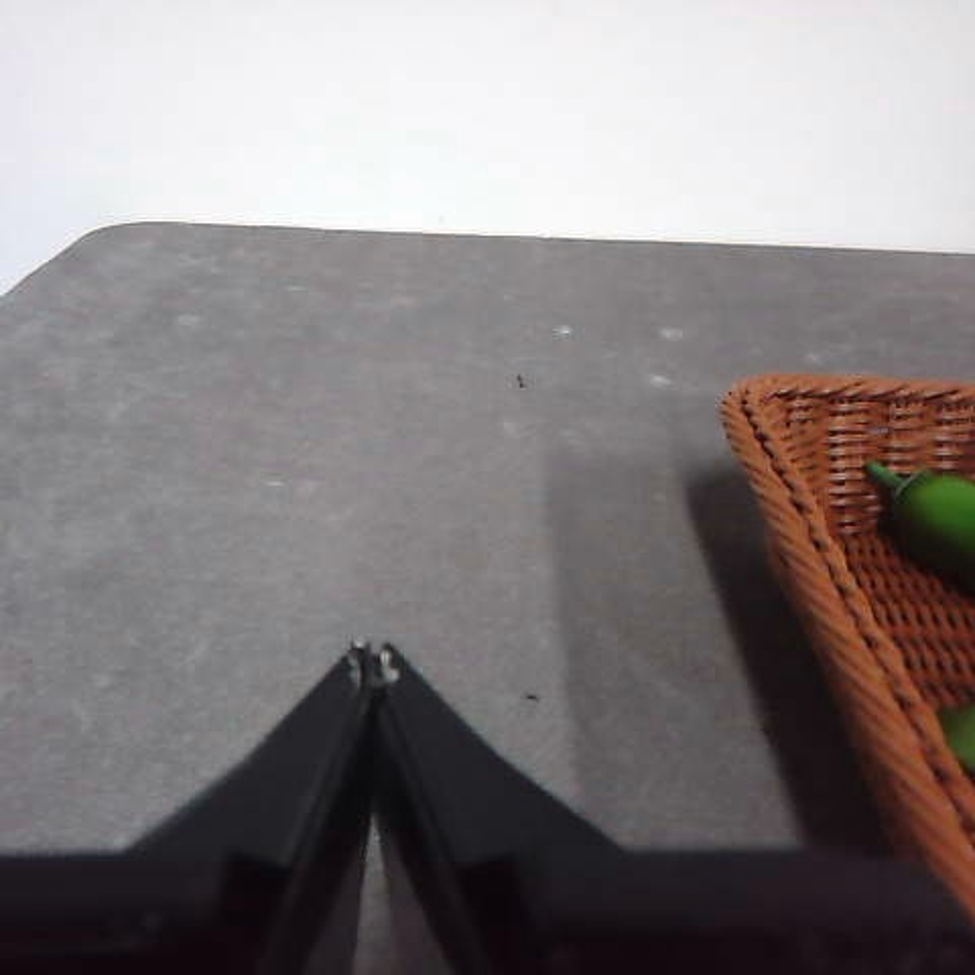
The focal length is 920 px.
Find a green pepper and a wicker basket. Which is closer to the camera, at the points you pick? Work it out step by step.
Green pepper: pixel (951, 523), depth ~ 32.7 cm
Wicker basket: pixel (888, 661), depth ~ 22.5 cm
Comparison: 22.5 < 32.7
Closer: wicker basket
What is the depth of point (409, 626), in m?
0.33
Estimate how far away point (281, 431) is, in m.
0.46
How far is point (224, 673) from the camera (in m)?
0.31
